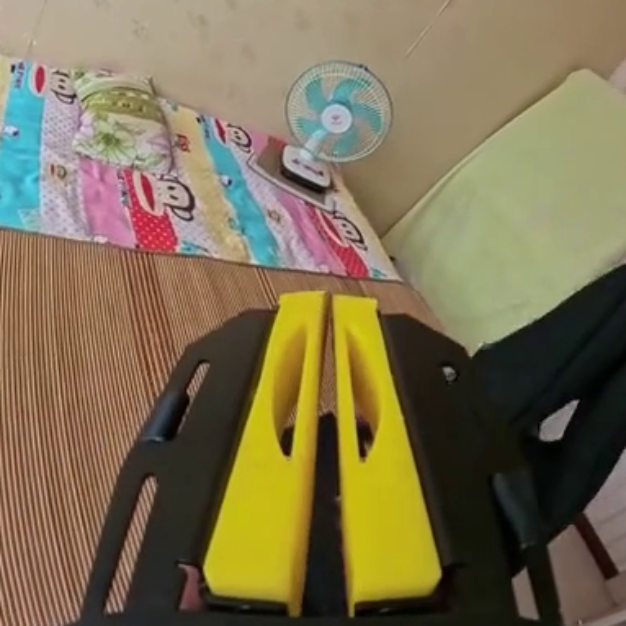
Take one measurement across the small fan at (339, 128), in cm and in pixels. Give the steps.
Actual size ≈ 28.6 cm
Opposite edges: (289, 122), (384, 135)
Apparent size = √((384 − 289)² + (135 − 122)²) = 96 px
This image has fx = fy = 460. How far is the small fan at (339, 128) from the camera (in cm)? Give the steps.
Distance = focal length × actual size ÷ apparent size = 460 × 28.6 ÷ 96 = 137.0 cm
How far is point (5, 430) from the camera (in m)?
0.446
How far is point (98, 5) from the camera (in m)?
0.930
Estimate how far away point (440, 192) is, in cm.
210.4
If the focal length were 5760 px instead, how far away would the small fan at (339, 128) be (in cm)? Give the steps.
Distance = focal length × actual size ÷ apparent size = 5760 × 28.6 ÷ 96 = 1716.0 cm
